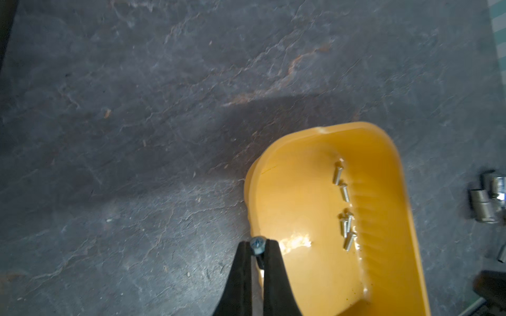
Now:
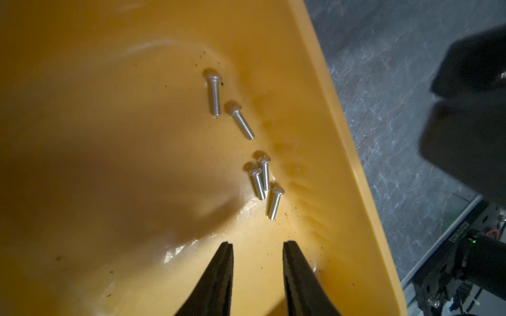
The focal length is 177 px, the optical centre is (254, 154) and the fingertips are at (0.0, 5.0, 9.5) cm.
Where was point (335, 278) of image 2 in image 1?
[380, 309]
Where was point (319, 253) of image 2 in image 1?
[369, 289]
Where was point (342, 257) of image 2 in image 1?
[391, 292]
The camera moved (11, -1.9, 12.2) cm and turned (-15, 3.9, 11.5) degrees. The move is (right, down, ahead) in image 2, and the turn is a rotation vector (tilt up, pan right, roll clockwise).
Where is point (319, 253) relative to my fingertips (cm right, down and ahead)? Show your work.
In image 1: (369, 289)
Lens distortion: small, but non-square pixels can throw off triangulation
Depth by eye ≈ 15.3 cm
Right of the camera ≈ 5.6 cm
Down from the camera ≈ 8.1 cm
Offset = (right, down, depth) - fingertips = (5.6, 8.1, 15.3) - (0.0, 5.0, 9.5) = (5.6, 3.1, 5.8) cm
Would the fingertips close on that exact spot? no
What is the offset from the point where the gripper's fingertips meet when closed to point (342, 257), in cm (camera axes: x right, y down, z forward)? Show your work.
In image 1: (391, 292)
Lens distortion: small, but non-square pixels can throw off triangulation
Depth by eye ≈ 13.0 cm
Right of the camera ≈ 6.5 cm
Down from the camera ≈ 7.1 cm
Offset = (right, down, depth) - fingertips = (6.5, 7.1, 13.0) - (0.0, 5.0, 9.5) = (6.5, 2.1, 3.5) cm
Would the fingertips close on that exact spot? no
